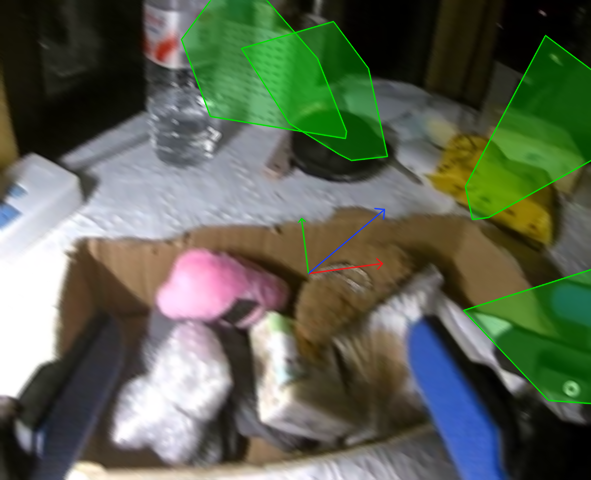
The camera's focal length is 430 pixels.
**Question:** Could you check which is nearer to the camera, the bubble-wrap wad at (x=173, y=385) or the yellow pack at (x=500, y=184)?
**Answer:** the bubble-wrap wad

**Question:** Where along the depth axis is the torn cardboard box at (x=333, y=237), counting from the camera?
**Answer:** 25.9 centimeters

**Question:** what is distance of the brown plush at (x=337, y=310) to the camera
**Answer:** 22.3 centimeters

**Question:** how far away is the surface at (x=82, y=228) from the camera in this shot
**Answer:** 30.7 centimeters

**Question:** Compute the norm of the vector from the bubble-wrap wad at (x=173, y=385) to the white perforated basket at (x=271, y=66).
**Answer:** 33.3 centimeters

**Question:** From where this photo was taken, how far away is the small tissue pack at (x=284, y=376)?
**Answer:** 19.6 centimeters

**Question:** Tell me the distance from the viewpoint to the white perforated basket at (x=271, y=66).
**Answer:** 40.7 centimeters

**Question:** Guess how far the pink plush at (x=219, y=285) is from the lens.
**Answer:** 21.5 centimeters

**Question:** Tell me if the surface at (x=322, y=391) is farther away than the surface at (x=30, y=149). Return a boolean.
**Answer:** false

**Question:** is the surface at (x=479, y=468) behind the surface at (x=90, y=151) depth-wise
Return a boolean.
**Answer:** false

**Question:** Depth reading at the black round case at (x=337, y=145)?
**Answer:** 37.7 centimeters

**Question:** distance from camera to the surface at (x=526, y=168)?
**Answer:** 39.1 centimeters

